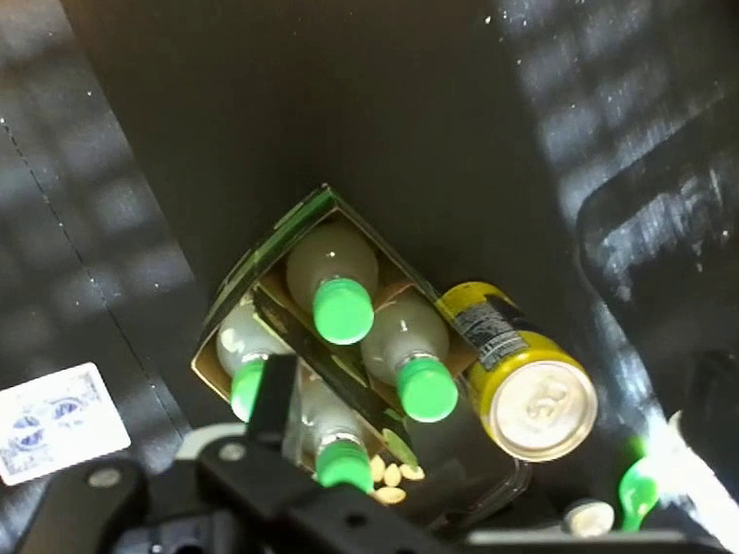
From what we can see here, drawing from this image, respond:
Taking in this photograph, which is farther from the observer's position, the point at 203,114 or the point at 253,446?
the point at 203,114

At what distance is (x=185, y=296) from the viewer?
0.468 metres

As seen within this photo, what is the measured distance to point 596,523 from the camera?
20.60 inches

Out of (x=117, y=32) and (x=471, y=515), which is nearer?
(x=117, y=32)

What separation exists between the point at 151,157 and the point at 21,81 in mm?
85

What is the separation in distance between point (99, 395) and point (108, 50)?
0.732ft

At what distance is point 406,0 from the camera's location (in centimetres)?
43.5

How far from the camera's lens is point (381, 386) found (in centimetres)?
38.7

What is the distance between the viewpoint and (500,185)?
1.548ft

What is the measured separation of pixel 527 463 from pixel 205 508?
1.464 feet

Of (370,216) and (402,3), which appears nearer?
(402,3)

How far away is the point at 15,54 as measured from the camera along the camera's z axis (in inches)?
16.56

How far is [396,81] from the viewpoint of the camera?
0.447 metres

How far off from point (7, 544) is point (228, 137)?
330mm

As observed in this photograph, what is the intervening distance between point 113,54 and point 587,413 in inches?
13.21

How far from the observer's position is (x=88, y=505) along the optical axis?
9.8 cm

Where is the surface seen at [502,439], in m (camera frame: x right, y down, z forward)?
(0.066, 0.081, 0.356)

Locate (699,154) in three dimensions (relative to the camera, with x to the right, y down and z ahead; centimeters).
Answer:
(21.9, -8.1, 48.1)

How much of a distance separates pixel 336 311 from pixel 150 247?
0.200 meters

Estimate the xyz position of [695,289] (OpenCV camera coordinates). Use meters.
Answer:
(0.229, 0.009, 0.506)

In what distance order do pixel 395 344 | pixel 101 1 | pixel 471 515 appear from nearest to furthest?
1. pixel 395 344
2. pixel 101 1
3. pixel 471 515

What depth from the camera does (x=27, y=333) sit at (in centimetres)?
46.4

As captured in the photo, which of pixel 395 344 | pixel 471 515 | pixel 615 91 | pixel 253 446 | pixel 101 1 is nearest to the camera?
pixel 253 446
